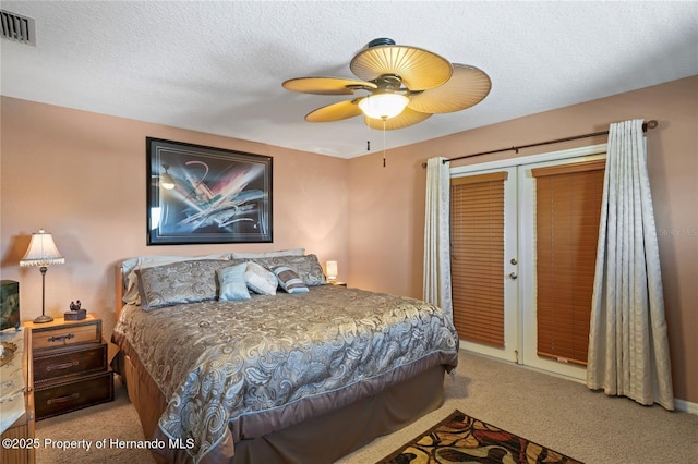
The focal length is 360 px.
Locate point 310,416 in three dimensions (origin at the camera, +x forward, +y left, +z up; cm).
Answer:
(189, 20, -98)

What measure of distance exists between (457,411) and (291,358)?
151 centimetres

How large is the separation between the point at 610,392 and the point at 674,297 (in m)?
0.87

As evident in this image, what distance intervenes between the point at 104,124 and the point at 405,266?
3.54 m

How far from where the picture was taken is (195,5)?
1805 mm

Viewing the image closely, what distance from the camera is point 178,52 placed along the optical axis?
2.24 m

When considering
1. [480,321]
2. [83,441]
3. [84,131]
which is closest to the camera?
[83,441]

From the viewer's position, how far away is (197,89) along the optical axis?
9.16 feet

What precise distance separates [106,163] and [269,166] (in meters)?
1.70

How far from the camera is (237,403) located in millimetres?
1653

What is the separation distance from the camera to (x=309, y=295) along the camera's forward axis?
3197 mm

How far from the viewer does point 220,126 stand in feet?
12.2

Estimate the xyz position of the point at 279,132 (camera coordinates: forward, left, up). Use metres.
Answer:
(3.95, 0.77, 1.10)

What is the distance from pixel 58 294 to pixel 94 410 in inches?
41.6

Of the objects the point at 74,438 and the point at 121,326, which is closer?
the point at 74,438

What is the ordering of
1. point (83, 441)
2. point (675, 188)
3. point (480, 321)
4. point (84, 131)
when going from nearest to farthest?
point (83, 441) → point (675, 188) → point (84, 131) → point (480, 321)

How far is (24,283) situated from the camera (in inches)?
114

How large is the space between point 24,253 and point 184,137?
171 centimetres

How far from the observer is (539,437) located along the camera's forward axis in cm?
230

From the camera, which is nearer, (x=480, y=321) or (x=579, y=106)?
(x=579, y=106)

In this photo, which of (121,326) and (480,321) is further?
(480,321)

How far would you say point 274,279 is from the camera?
3.38 meters

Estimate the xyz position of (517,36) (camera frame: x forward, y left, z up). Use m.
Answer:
(2.09, -0.99, 1.15)
